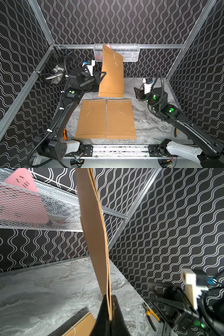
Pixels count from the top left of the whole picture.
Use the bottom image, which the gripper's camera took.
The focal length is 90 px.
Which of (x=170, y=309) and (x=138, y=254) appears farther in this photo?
(x=138, y=254)

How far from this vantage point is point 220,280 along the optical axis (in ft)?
1.75

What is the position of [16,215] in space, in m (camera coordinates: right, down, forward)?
(-0.235, -0.084, 0.225)

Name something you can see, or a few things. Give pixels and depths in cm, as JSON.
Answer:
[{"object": "pink triangle", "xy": [15, 204], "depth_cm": 21.2}]

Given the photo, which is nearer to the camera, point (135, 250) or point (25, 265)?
point (25, 265)

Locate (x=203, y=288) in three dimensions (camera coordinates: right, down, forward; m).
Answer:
(0.229, 0.083, 0.240)

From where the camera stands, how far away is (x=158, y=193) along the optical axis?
27.19 inches

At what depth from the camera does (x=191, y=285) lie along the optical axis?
0.811 ft

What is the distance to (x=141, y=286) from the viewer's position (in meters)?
0.84

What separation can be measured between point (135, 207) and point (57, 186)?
0.62m

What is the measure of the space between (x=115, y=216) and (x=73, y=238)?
33.5cm

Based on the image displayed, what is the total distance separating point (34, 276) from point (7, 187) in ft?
1.33

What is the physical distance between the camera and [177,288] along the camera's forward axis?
31.0 cm

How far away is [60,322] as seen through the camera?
1.333 feet

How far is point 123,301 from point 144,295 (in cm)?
26.3

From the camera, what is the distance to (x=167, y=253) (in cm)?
68.8

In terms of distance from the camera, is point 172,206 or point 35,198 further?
point 172,206

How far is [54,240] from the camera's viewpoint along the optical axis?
20.51 inches
